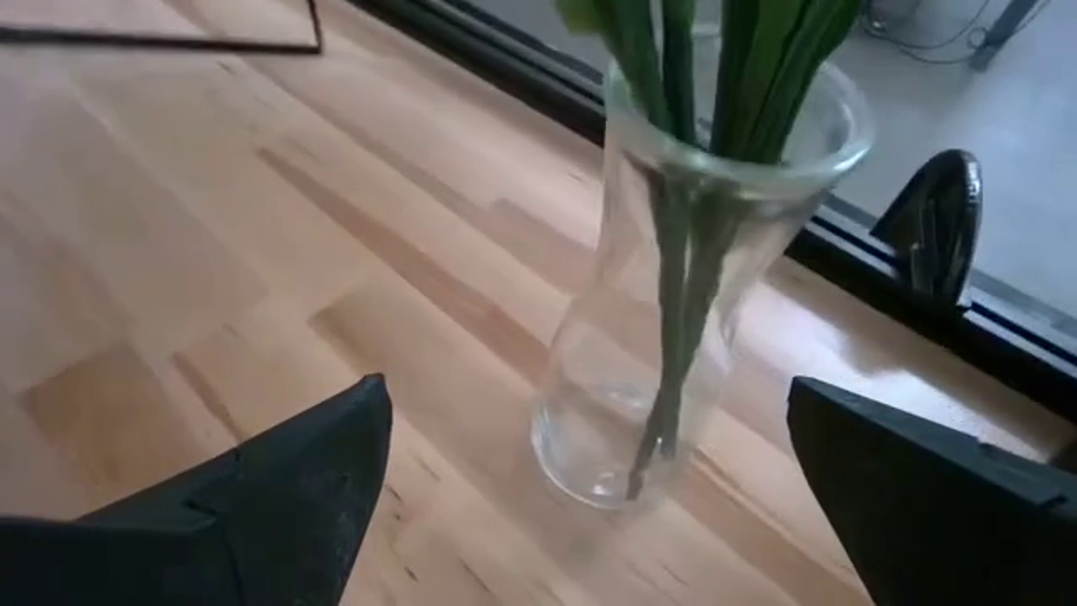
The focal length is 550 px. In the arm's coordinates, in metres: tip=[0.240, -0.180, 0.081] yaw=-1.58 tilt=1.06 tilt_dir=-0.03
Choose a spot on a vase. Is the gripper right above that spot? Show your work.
Vase: at (670, 243)
Spot straight below the gripper: (570, 540)
Offset right in the picture ≈ 0.012 m
Offset up in the picture ≈ 0.020 m
Picture right, in the arm's axes = (cos(yaw), sin(yaw)) = (cos(-1.58), sin(-1.58)) = (-0.009, -1.000)
Picture up, in the arm's axes = (-sin(yaw), cos(yaw)) = (1.000, -0.009)
Move = offset right × picture right + offset up × picture up = 0.012 × (-0.009, -1.000) + 0.020 × (1.000, -0.009) = (0.020, -0.012) m
Target = tip + move = (0.240, -0.180) + (0.020, -0.012) = (0.260, -0.192) m
Distance to move = √(0.020² + (-0.012)²) = 0.023 m
Lined up (within 0.02 m)? 0.023 ≥ 0.02, so no
